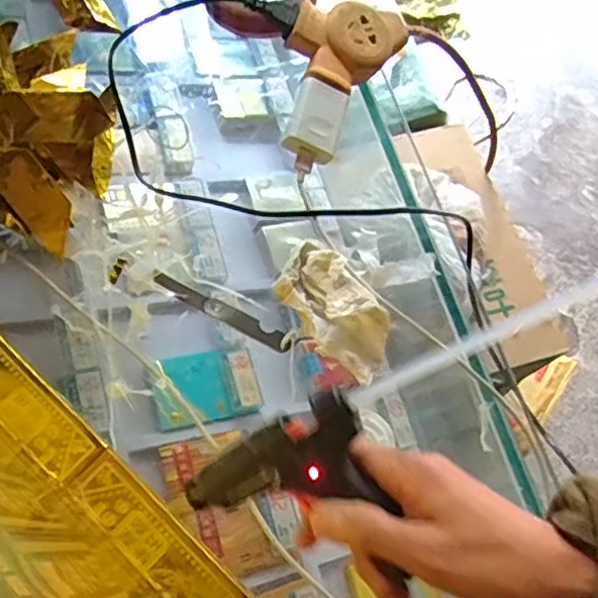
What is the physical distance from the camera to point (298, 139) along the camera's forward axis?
48.6cm

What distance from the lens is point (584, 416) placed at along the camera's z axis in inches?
51.19

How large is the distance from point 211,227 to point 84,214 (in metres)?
0.187

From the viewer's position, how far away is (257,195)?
2.284ft

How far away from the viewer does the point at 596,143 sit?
4.944 ft

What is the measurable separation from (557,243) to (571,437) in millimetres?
418

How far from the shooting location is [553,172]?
146.6 centimetres

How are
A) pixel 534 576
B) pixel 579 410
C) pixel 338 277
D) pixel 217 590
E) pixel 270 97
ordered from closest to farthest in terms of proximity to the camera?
pixel 534 576 → pixel 217 590 → pixel 338 277 → pixel 270 97 → pixel 579 410

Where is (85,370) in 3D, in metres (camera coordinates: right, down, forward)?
(-0.182, 0.061, 0.538)

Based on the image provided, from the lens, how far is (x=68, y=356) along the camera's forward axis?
0.537m

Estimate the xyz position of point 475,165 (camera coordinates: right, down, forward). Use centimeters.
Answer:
(21.5, -16.4, 80.0)

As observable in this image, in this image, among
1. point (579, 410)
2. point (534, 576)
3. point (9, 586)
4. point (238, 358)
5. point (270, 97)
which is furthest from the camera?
point (579, 410)

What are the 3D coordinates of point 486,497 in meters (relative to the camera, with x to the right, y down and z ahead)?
(0.093, 0.099, 0.322)

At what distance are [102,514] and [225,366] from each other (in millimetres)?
227

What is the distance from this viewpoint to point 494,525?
0.998 feet

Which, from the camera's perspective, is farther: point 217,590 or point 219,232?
point 219,232

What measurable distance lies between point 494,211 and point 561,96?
0.947 metres

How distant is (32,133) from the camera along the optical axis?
46.6 cm

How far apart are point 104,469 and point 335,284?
0.195 meters

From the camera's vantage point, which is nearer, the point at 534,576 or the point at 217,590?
the point at 534,576

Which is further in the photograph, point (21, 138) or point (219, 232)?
point (219, 232)

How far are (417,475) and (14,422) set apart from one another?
25.0 cm

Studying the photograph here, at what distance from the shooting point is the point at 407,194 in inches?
20.23
